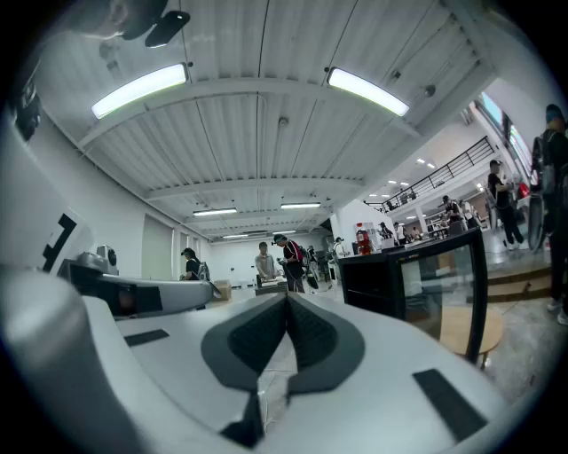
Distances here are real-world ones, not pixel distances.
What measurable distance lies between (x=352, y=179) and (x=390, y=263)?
360.6cm

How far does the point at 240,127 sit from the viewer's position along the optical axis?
1572mm

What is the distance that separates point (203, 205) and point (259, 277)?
2.716 meters

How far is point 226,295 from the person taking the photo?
3954 mm

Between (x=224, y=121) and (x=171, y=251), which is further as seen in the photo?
(x=171, y=251)

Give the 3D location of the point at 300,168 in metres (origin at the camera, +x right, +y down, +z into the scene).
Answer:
(0.272, -1.233, 2.715)

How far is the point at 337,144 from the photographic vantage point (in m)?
2.129

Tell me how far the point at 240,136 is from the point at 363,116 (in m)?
1.918

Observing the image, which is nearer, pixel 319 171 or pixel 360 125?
pixel 360 125

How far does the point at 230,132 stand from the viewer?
1612 mm

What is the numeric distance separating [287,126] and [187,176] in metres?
2.098

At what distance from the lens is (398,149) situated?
218.6 cm

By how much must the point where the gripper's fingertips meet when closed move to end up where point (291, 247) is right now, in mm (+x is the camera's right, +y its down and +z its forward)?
(75, 314, 2190)

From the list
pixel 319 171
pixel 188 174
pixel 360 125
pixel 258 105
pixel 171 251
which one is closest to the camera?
pixel 258 105

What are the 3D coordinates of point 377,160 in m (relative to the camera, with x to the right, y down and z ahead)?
(2.109, -1.566, 2.610)

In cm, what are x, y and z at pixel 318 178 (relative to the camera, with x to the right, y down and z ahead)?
(74.1, -116.8, 310.8)

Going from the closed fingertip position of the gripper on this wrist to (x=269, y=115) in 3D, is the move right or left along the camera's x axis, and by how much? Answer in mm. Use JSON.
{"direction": "left", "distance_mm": 237}

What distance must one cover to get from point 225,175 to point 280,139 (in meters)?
1.317

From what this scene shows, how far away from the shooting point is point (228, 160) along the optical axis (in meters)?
2.133

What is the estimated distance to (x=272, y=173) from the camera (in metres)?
2.727

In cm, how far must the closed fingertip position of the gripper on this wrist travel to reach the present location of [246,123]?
212.5

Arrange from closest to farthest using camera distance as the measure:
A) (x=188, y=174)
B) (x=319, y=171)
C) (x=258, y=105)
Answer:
1. (x=258, y=105)
2. (x=188, y=174)
3. (x=319, y=171)

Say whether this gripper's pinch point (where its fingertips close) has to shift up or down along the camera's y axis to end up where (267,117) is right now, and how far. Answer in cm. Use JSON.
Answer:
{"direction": "up", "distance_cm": 152.7}

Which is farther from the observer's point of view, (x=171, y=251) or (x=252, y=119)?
(x=171, y=251)

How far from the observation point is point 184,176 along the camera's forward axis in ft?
7.131

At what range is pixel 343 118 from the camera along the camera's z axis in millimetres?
1604

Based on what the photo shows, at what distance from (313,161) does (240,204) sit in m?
2.386
